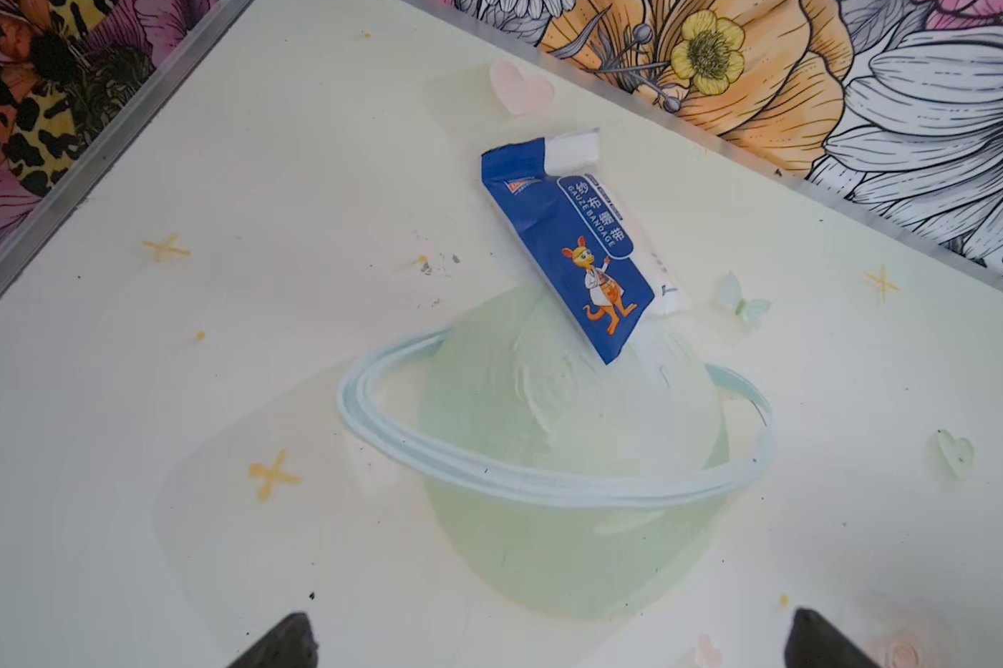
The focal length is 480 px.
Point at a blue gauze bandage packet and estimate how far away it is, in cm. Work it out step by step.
Location: (564, 215)
Opposite edges: (529, 141), (643, 314)
Span in pixels = √((643 − 529)² + (314 − 141)²) = 207 px
Actual span ≈ 13.2 cm
Depth = focal length × actual span / span in pixels = 480 × 13.2 / 207 = 30.6 cm
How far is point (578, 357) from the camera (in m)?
0.317
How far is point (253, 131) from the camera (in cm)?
31.2
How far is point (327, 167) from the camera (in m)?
0.316
